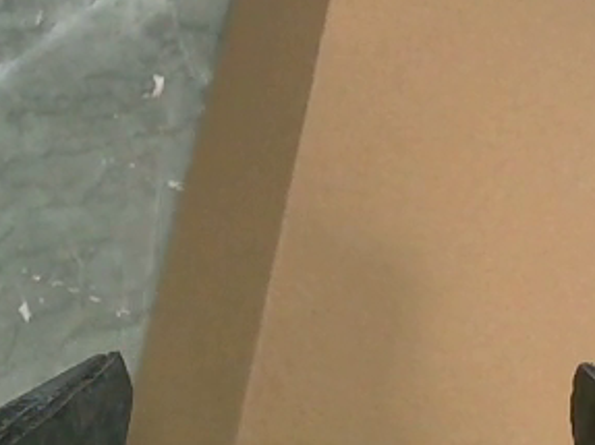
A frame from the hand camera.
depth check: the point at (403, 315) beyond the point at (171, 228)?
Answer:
No
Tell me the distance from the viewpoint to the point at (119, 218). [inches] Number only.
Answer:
8.9
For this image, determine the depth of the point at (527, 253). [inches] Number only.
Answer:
8.8
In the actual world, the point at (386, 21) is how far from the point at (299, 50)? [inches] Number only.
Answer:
0.9
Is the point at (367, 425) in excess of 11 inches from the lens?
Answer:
No
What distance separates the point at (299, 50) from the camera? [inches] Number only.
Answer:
8.1
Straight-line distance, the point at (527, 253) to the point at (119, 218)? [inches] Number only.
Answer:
4.5
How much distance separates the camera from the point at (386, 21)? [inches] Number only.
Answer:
8.2
